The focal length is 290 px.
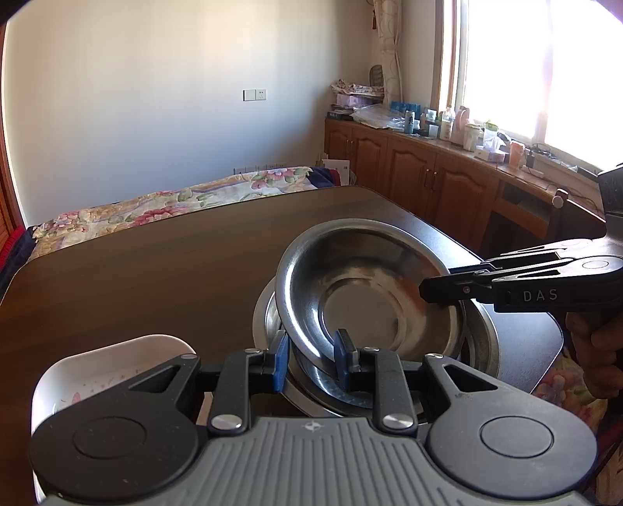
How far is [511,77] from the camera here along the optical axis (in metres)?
1.084

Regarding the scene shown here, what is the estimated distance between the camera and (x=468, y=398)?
2.53 inches

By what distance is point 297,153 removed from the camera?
6.923ft

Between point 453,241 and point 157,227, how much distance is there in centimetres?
43.5

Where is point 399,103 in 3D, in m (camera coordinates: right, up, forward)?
(0.572, 1.122, 1.654)

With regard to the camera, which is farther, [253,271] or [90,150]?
[90,150]

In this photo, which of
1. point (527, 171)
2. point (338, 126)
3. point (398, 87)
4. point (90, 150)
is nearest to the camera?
point (527, 171)

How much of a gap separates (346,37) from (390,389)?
2.460 metres

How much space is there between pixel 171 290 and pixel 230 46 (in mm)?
1952

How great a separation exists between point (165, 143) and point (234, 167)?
1.786 ft

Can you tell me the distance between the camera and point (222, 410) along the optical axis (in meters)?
0.063

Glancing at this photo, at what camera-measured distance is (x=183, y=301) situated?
25.8 cm

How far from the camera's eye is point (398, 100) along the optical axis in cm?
171.9

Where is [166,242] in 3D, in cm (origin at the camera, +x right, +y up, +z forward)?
(-19.4, 3.7, 34.3)

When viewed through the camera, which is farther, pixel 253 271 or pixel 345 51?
pixel 345 51

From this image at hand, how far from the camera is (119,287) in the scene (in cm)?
26.7

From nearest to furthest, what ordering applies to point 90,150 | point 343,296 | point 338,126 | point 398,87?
point 343,296, point 90,150, point 398,87, point 338,126

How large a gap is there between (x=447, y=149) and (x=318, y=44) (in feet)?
4.339

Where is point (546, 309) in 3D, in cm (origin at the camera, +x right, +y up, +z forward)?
(12.7, -2.1, 12.0)

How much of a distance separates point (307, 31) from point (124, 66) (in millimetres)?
1289

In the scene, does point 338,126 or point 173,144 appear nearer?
point 173,144

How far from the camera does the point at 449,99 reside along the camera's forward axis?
1494mm

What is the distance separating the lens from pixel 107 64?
3.603 feet
